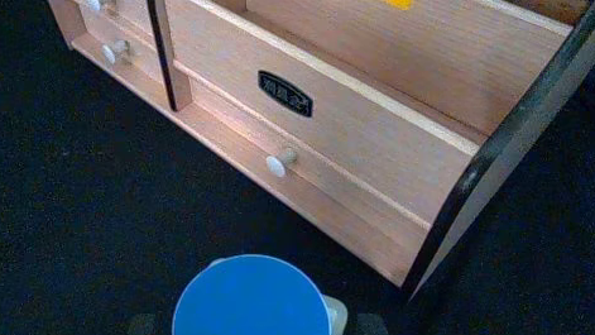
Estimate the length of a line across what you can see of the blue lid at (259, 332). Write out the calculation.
True size ≈ 5.1 cm
Edge pixels: (173, 332), (330, 332)
Size in pixels = 330 − 173 = 157 px
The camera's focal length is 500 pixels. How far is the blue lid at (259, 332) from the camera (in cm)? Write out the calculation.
Distance = focal length × true size / size in pixels = 500 × 5.1 / 157 = 16.2 cm
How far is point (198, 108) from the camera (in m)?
0.29
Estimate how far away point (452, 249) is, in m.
0.24
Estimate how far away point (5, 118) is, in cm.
31.4
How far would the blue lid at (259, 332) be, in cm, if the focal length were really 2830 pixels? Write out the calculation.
Distance = focal length × true size / size in pixels = 2830 × 5.1 / 157 = 91.9 cm
